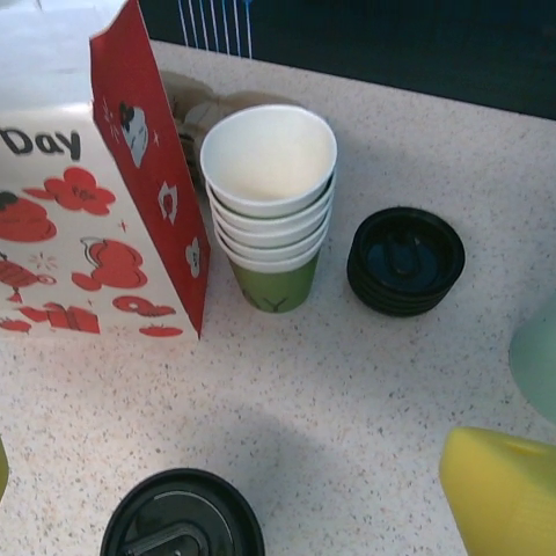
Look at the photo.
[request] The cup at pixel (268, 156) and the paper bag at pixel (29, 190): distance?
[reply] approximately 16.8cm
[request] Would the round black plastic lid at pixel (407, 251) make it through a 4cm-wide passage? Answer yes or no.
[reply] no
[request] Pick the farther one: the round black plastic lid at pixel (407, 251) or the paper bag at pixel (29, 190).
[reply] the round black plastic lid
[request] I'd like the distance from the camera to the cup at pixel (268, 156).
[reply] approximately 33.3cm
